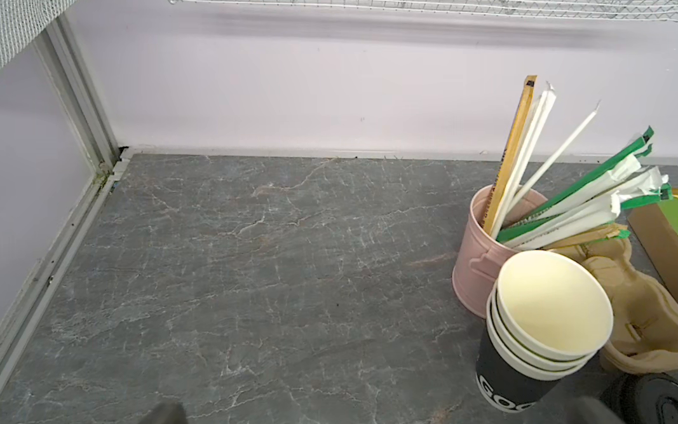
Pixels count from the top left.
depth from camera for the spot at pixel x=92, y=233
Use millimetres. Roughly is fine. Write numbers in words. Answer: five hundred sixty-nine millimetres
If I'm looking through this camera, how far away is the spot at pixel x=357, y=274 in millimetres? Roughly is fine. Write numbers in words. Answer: five hundred twenty-five millimetres
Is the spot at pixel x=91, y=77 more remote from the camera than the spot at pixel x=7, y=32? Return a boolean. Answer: true
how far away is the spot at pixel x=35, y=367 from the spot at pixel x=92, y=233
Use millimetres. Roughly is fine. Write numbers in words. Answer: one hundred sixty-four millimetres
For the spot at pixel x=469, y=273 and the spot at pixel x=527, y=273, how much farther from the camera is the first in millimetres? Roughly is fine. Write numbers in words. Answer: one hundred one millimetres
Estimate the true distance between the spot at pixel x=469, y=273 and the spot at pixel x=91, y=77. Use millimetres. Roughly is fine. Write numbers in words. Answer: five hundred seventy-one millimetres
